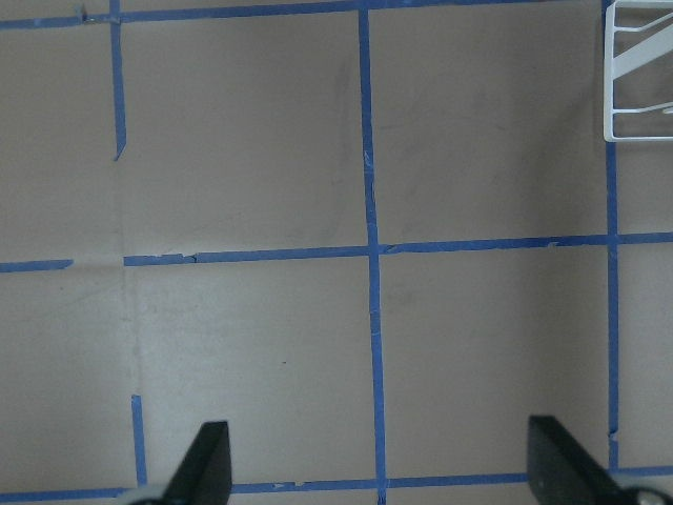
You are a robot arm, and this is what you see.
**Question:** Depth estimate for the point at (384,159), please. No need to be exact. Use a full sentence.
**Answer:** The distance between the lens and the point at (384,159) is 483 mm.

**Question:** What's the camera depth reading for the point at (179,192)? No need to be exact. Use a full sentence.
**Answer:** The camera is separated from the point at (179,192) by 486 mm.

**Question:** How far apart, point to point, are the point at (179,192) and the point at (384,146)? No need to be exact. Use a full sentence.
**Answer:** The real-world distance between the point at (179,192) and the point at (384,146) is approximately 208 mm.

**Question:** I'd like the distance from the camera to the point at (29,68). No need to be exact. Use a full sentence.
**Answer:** Along the camera's viewing axis, the point at (29,68) is 480 mm out.

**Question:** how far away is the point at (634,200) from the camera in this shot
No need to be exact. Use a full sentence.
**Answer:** Relative to the camera, the point at (634,200) sits at a depth of 483 mm.

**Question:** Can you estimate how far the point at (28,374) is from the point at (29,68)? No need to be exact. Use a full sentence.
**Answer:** The actual distance between the point at (29,68) and the point at (28,374) is close to 306 mm.

